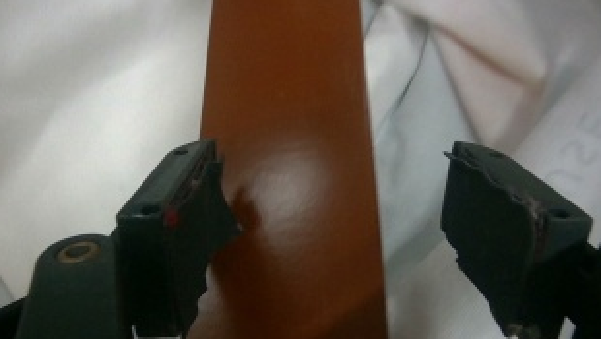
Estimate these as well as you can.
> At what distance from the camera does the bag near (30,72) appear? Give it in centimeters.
17.2 cm
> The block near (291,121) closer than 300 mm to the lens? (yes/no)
yes
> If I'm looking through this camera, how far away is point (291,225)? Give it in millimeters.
121 mm
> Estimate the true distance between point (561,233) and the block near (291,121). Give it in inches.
3.2 in
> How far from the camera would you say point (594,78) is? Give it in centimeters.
17.1 cm
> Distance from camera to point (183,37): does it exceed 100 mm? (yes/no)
yes
